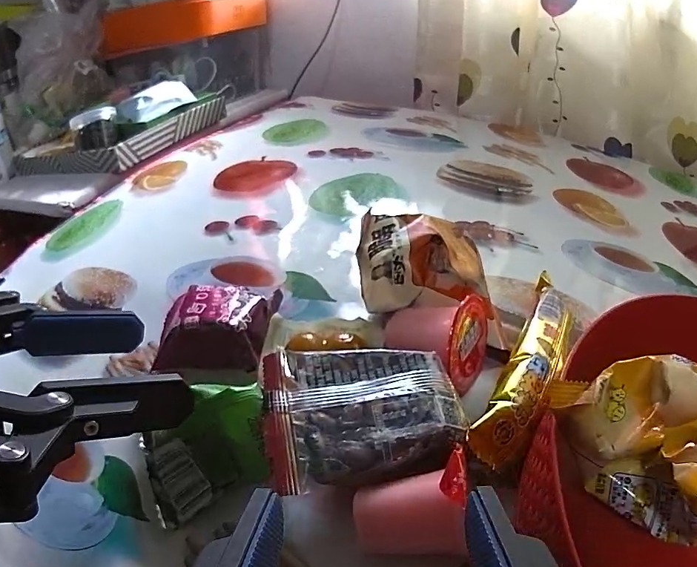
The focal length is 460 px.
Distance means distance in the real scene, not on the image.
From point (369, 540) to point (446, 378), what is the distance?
7.4 cm

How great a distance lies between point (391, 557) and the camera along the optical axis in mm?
150

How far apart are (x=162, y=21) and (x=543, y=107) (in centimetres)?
59.4

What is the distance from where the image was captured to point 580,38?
1.566 ft

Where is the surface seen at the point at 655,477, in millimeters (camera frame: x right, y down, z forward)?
(106, 61, 120)

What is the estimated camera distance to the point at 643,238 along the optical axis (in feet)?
1.12

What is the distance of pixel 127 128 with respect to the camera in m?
0.57

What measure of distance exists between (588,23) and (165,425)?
618 mm

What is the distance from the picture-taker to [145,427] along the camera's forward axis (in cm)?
12.9

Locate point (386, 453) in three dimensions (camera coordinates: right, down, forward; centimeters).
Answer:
(1.3, 5.9, 15.3)

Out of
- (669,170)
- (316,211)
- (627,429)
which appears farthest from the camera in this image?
(669,170)

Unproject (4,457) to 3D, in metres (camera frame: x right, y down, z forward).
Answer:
(-0.078, 0.033, 0.075)

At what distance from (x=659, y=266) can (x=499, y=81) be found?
37.5 cm

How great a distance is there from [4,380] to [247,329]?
7.27 inches

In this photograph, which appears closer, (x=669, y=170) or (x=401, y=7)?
(x=669, y=170)

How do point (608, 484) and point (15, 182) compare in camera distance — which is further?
point (15, 182)

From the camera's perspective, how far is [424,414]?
0.17m

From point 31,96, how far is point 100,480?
2.555 feet

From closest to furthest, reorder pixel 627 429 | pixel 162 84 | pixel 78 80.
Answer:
pixel 627 429 → pixel 162 84 → pixel 78 80

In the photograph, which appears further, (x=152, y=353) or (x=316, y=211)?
(x=316, y=211)

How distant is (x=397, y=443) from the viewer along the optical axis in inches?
6.12

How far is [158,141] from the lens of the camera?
564 mm

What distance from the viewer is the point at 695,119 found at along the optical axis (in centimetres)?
46.8
